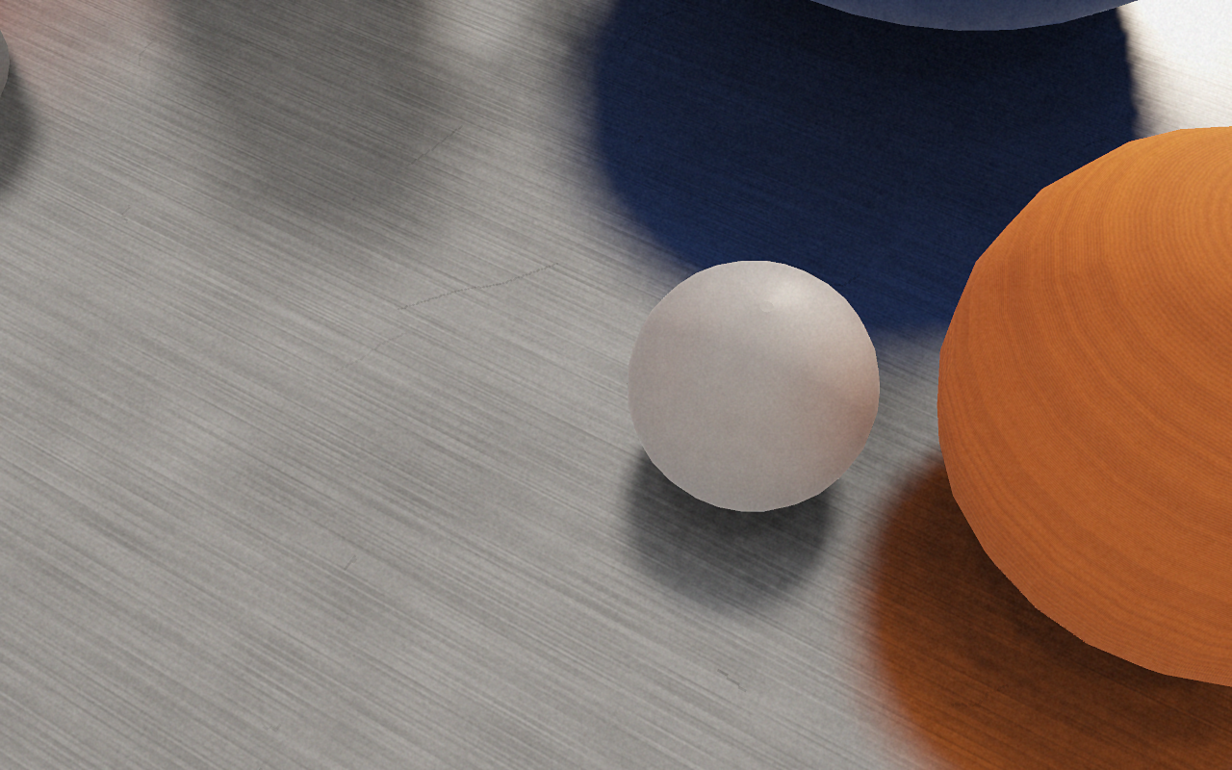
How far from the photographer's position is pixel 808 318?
0.614 feet

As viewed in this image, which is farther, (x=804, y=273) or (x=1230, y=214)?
(x=804, y=273)

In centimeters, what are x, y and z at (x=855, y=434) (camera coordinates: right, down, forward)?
(3.6, 0.7, 19.1)

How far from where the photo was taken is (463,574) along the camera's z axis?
20.5cm

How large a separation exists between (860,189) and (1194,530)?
0.398 feet

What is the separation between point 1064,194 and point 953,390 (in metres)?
0.030

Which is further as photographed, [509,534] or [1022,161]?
[1022,161]

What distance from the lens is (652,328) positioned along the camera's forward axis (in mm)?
195

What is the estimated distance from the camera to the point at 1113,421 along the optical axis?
0.154 metres

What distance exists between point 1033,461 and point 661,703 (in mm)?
67

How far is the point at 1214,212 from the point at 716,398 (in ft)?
0.227

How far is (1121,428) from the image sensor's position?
0.153 metres

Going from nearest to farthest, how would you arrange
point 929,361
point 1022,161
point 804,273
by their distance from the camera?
point 804,273
point 929,361
point 1022,161

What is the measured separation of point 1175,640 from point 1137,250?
0.050 metres

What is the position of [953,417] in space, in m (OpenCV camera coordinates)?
(0.048, 0.005, 0.180)

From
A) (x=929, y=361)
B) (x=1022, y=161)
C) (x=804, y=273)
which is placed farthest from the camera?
(x=1022, y=161)

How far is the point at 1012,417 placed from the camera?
166 millimetres

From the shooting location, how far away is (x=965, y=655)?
0.199 metres

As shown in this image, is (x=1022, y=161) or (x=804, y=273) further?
(x=1022, y=161)

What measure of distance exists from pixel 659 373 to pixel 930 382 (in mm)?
63

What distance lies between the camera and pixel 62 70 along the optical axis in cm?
27.2

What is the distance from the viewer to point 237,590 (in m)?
0.202

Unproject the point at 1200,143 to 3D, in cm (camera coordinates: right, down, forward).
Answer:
(7.7, -3.2, 16.9)
